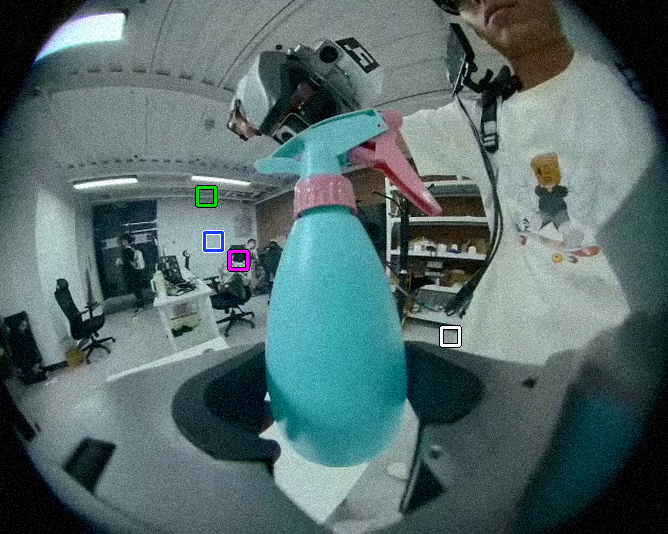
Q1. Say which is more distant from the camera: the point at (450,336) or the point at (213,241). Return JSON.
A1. {"value": "point at (213,241)"}

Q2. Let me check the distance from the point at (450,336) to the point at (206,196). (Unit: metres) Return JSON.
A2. {"value_m": 6.64}

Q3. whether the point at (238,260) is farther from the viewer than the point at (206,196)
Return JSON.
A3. {"value": false}

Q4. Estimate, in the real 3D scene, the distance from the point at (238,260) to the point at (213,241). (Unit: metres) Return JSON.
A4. {"value_m": 3.00}

